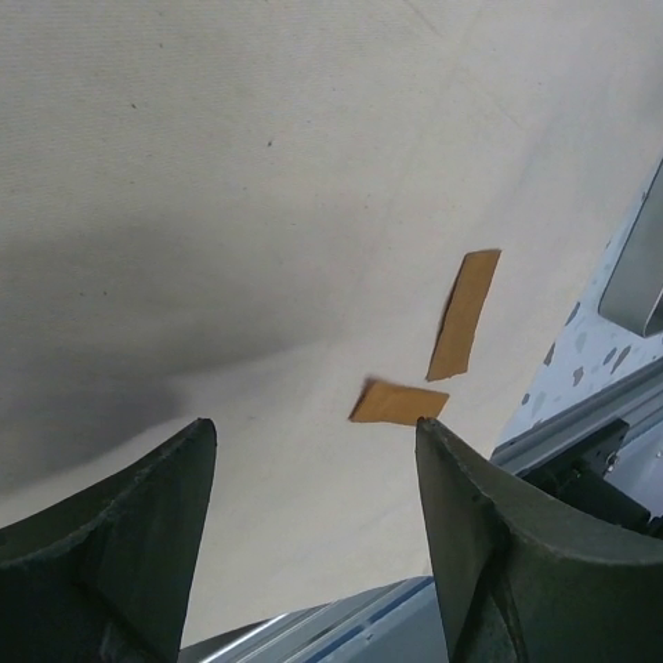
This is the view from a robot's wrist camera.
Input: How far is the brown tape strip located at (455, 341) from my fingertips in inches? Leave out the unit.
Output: 4.0
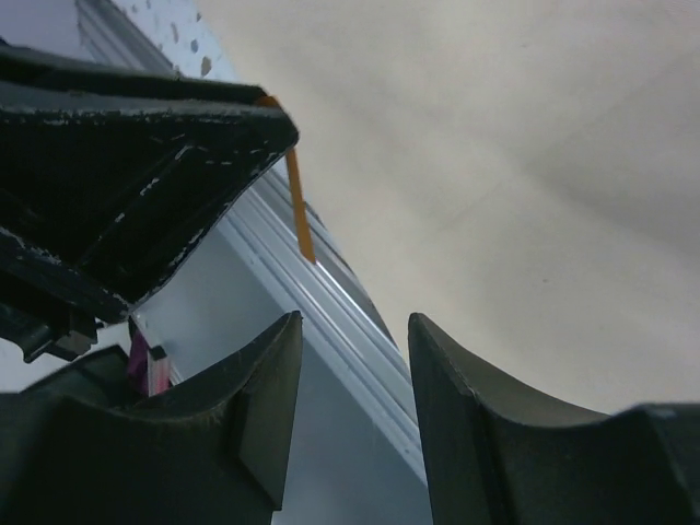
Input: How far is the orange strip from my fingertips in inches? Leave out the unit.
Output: 2.6
